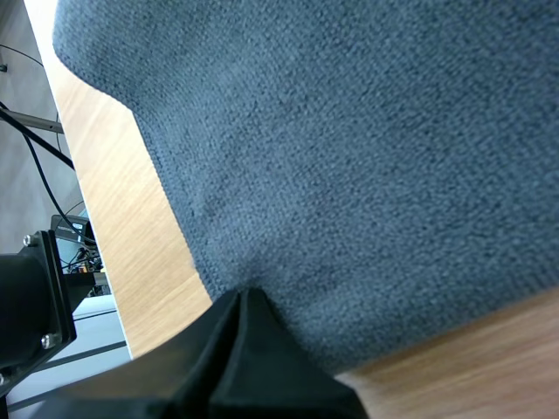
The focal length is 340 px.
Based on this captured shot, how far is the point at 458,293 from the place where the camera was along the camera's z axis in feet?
0.258

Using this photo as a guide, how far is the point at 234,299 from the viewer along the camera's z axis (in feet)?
0.340

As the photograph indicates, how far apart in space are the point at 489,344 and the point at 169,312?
12.1 cm

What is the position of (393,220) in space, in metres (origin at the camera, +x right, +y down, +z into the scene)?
(0.028, 0.002, 0.087)

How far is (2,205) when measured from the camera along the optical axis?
7.040 feet

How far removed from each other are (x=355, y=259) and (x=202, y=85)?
0.080 meters

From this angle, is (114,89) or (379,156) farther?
(114,89)

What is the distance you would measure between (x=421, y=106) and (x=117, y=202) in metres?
0.149

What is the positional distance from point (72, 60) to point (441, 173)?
13.8cm

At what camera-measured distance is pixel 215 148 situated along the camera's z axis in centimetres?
11.5

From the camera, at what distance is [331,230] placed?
0.095 m

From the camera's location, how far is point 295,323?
10.0 cm

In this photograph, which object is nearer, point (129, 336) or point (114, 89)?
point (114, 89)

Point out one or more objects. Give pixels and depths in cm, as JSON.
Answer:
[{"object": "towel", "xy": [368, 157], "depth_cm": 9.1}]

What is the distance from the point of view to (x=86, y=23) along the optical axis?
0.122m

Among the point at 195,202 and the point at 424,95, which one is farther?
the point at 195,202

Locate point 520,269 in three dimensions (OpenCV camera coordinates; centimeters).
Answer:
(5.2, 1.2, 7.3)

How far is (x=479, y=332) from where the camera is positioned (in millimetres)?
84
